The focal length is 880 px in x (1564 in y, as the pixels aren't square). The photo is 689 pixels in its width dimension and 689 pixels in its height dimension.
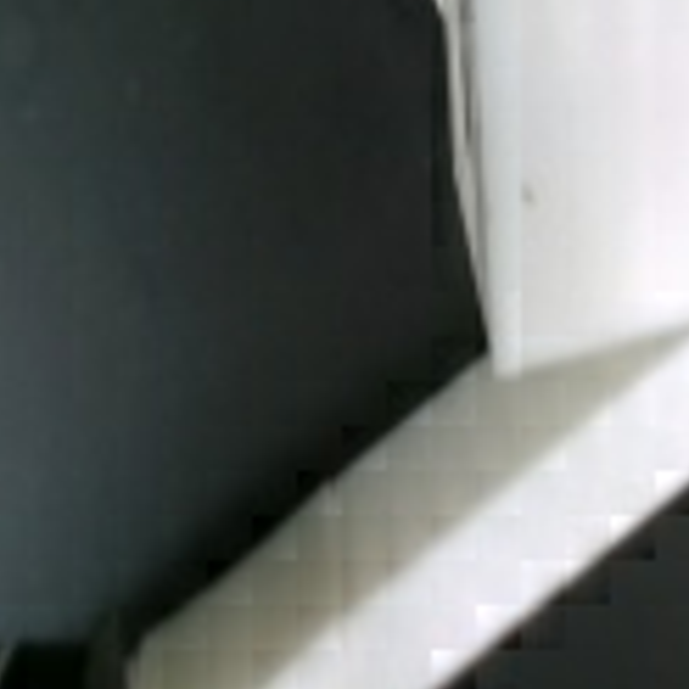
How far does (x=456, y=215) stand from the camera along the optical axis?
20.4cm

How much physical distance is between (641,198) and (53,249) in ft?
0.467

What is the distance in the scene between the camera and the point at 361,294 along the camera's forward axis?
207mm

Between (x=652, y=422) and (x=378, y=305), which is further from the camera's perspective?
(x=378, y=305)

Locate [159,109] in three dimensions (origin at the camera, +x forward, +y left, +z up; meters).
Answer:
(0.191, 0.039, 0.028)

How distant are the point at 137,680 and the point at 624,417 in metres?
0.120

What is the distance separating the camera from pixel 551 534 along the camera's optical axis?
193 mm

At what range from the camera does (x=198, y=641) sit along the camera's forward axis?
0.218 metres

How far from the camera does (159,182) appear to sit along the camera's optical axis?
19.6 cm

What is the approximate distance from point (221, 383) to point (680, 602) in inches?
5.15

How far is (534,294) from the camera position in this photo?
93mm

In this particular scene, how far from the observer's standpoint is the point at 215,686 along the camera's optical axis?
8.16 inches

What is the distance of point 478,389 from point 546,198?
0.119 meters

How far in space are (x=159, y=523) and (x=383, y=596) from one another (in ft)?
0.193

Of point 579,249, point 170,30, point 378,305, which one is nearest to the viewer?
point 579,249

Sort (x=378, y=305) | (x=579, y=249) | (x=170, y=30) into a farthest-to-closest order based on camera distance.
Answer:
(x=378, y=305), (x=170, y=30), (x=579, y=249)

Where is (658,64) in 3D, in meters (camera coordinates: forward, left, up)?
(0.087, -0.032, 0.016)

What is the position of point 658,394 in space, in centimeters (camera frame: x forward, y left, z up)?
(18.6, -6.7, -0.6)

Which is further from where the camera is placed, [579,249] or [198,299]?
[198,299]

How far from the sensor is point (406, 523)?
0.200m

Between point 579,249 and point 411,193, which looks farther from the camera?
point 411,193

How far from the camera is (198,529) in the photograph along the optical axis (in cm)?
22.1

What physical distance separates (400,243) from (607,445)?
2.10 inches
